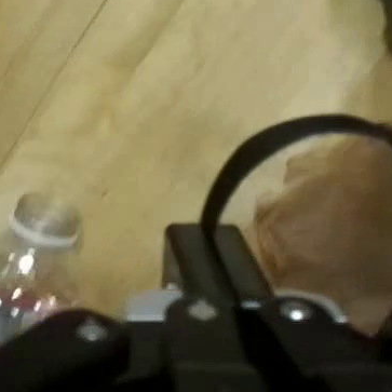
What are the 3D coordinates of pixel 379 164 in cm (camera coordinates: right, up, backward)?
(8.3, 1.5, -39.0)

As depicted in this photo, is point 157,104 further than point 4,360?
Yes

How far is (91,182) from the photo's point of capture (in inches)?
13.38

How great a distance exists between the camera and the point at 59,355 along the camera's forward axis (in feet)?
0.37

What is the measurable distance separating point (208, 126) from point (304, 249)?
0.09m

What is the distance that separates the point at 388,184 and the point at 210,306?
281 millimetres

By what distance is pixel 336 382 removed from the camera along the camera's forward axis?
10.5cm

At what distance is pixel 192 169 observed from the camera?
1.171ft

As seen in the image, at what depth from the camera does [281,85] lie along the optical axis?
0.35 meters

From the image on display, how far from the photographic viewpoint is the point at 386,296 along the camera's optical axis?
1.397ft

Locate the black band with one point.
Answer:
[330,124]

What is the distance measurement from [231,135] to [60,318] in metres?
0.24

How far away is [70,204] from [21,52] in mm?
72

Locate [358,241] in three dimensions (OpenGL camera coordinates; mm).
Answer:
(77, -22, -405)

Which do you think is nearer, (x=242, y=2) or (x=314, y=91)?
(x=242, y=2)

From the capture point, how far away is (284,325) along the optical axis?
0.419 feet

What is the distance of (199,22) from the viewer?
327 millimetres

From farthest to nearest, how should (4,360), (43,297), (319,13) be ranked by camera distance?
(319,13) → (43,297) → (4,360)
